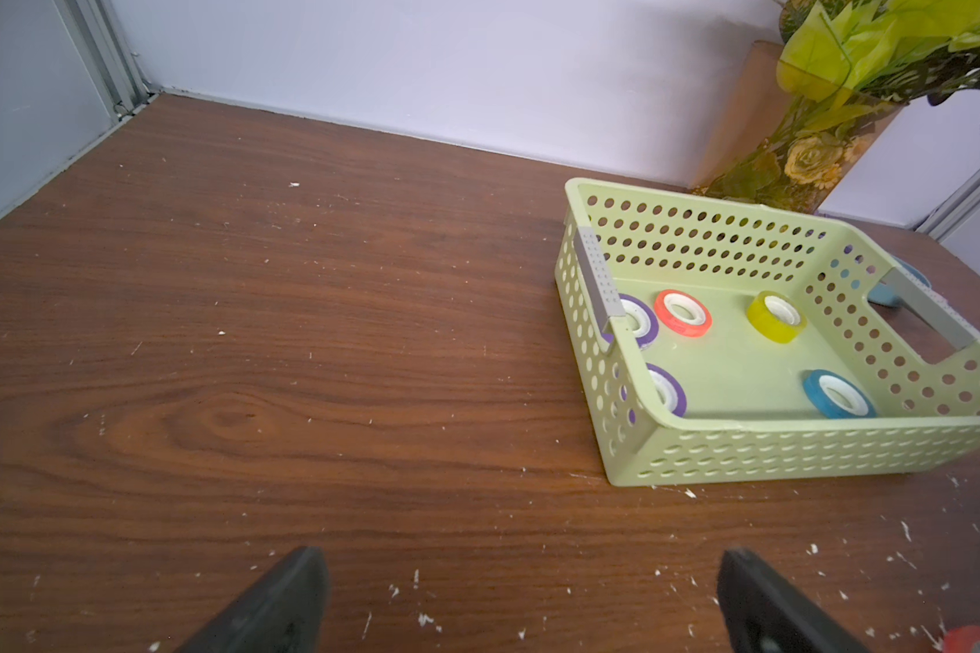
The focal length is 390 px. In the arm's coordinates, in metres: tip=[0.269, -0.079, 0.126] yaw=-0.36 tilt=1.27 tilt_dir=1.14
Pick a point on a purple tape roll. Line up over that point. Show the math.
Purple tape roll: pixel (649, 323)
Going straight down, the gripper lands at: (465, 641)
Gap right in the picture ≈ 0.133 m
Gap up in the picture ≈ 0.207 m
Picture right, in the arm's axes = (cos(yaw), sin(yaw)) = (cos(-0.36), sin(-0.36)) = (0.936, -0.352)
Picture up, in the arm's axes = (-sin(yaw), cos(yaw)) = (0.352, 0.936)
Move = gap right * picture right + gap up * picture up = 0.133 * (0.936, -0.352) + 0.207 * (0.352, 0.936) = (0.197, 0.147) m
Goal = tip + move = (0.269, -0.079) + (0.197, 0.147) = (0.466, 0.068) m
Distance to move = sqrt(0.197^2 + 0.147^2) = 0.246 m
Already lined up (within 0.02 m)? 0.246 >= 0.02, so no
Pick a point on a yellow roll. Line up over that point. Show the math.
Yellow roll: pixel (777, 317)
Going straight down, the gripper lands at: (465, 641)
Gap right in the picture ≈ 0.263 m
Gap up in the picture ≈ 0.233 m
Picture right, in the arm's axes = (cos(yaw), sin(yaw)) = (cos(-0.36), sin(-0.36)) = (0.936, -0.352)
Picture up, in the arm's axes = (-sin(yaw), cos(yaw)) = (0.352, 0.936)
Move = gap right * picture right + gap up * picture up = 0.263 * (0.936, -0.352) + 0.233 * (0.352, 0.936) = (0.328, 0.126) m
Goal = tip + move = (0.269, -0.079) + (0.328, 0.126) = (0.597, 0.047) m
Distance to move = sqrt(0.328^2 + 0.126^2) = 0.351 m
Already lined up (within 0.02 m)? 0.351 >= 0.02, so no
